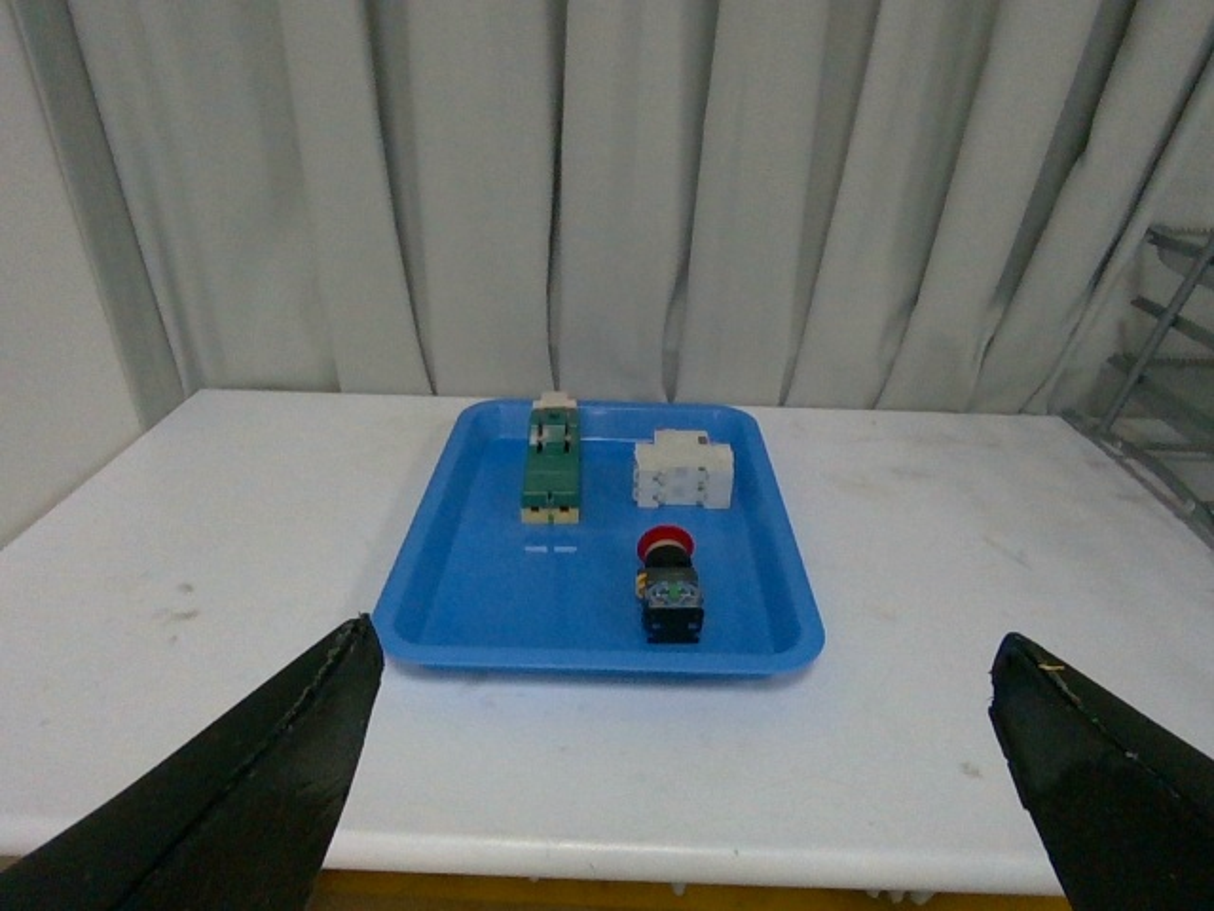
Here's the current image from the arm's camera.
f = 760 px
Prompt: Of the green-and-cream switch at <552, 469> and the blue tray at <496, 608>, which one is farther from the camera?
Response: the green-and-cream switch

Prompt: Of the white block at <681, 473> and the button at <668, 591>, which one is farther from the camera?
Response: the white block

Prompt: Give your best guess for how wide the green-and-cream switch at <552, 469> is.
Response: 4.1 centimeters

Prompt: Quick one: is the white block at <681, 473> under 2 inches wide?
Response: no

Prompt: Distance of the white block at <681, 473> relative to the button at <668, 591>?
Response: 14.1 centimeters

